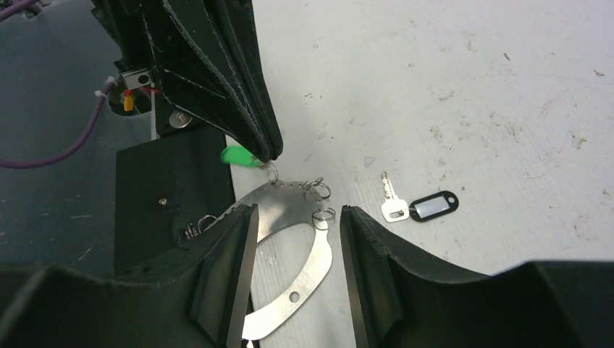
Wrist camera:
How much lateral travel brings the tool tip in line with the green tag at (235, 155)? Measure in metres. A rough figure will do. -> Something like 0.07 m to the left.
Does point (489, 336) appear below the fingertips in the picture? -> Yes.
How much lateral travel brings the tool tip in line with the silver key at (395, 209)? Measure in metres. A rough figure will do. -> Something like 0.09 m to the right.
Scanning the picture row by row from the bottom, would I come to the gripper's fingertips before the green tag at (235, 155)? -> Yes.
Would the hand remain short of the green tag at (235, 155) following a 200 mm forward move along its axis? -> no
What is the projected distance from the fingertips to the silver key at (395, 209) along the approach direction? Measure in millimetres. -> Still 86 mm.
